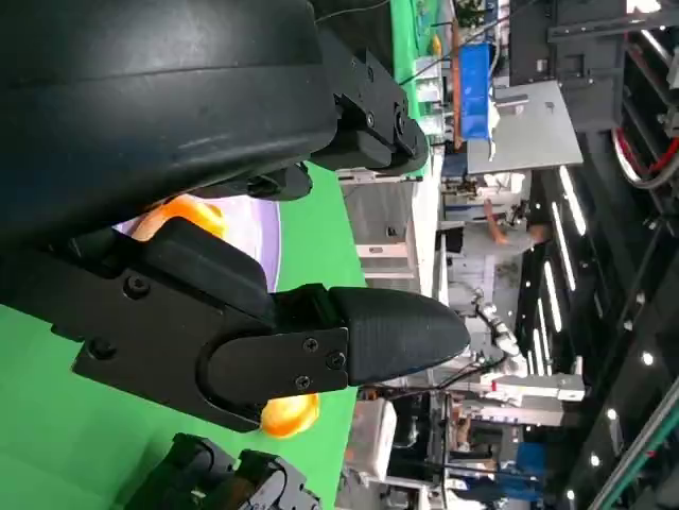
When the spot at pixel x=661, y=337 and the spot at pixel x=205, y=481 are compared by camera distance, the farther is the spot at pixel x=661, y=337.
Between the spot at pixel x=114, y=404 and the spot at pixel x=639, y=363, the object deeper in the scene is the spot at pixel x=639, y=363.
Of the spot at pixel x=650, y=454 and the spot at pixel x=596, y=329, the more remote from the camera is the spot at pixel x=596, y=329.
The range from the camera to the spot at pixel x=13, y=318 is 0.6 ft.
